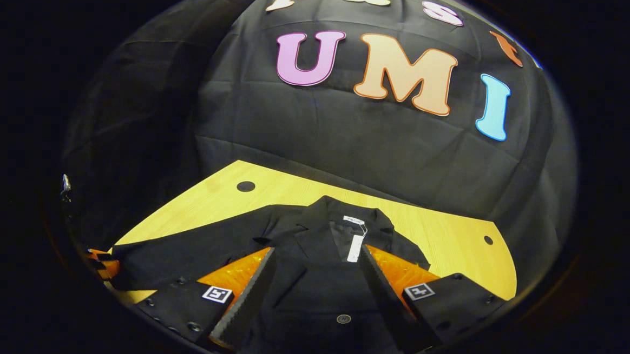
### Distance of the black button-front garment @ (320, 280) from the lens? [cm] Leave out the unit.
24.8

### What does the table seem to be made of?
The table seems to be made of wood.

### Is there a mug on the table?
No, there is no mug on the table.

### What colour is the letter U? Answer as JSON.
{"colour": "purple"}

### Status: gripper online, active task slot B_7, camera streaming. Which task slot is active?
The active task slot is B_7.

